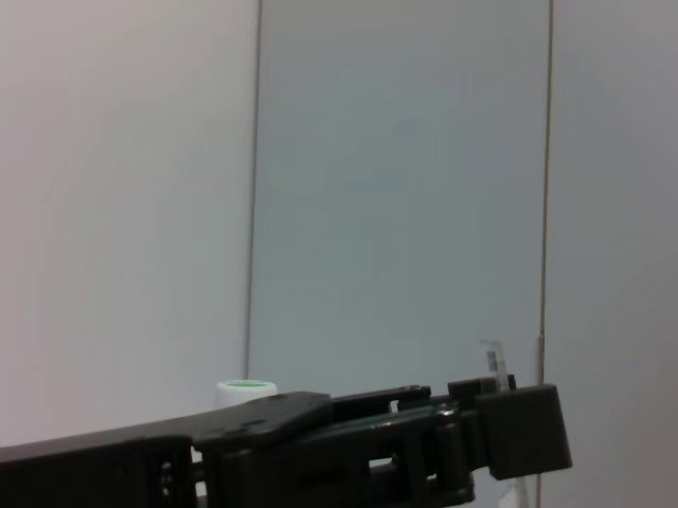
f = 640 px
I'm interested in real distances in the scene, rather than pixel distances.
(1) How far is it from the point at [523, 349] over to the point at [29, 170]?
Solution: 521 mm
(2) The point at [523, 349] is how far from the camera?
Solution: 500 mm
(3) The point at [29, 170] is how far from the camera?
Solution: 670 mm
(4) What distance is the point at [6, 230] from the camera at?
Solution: 658 mm
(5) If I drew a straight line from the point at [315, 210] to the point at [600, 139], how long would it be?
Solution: 328 mm
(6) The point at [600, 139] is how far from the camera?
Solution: 467 mm
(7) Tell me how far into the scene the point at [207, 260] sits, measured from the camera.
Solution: 770 mm
